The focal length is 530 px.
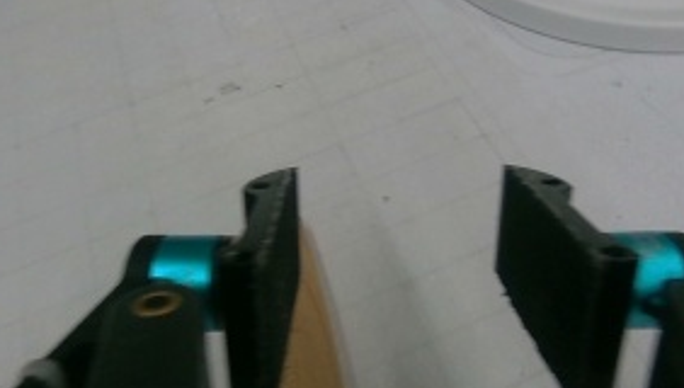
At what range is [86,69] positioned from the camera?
0.231 metres

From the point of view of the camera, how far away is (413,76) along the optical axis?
206mm

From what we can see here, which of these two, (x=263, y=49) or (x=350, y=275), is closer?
(x=350, y=275)

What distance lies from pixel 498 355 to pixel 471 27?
13.3 cm

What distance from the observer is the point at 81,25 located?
24.8 centimetres

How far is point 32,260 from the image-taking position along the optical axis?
182 millimetres

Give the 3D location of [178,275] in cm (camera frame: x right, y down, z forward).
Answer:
(-2.4, 1.2, 7.8)

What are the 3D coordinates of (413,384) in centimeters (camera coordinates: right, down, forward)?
(2.0, 5.3, 14.7)

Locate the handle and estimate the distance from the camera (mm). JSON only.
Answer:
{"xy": [311, 384], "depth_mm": 139}

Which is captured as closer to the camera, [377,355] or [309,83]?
[377,355]

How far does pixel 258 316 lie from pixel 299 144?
0.409 feet

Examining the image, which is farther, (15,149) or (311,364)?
(15,149)

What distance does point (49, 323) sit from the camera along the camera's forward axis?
169 mm

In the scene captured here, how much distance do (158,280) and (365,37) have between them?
0.539ft

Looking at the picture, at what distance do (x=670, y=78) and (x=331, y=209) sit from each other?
0.135 meters

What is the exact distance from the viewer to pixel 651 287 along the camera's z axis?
7.7cm

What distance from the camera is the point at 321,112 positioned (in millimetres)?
200

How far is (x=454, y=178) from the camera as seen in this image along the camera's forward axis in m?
0.181
